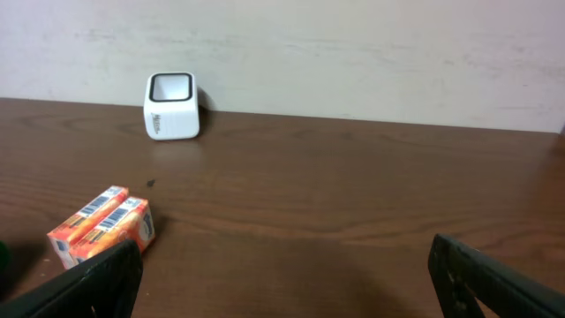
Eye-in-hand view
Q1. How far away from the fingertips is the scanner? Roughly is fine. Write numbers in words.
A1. Forty-four centimetres

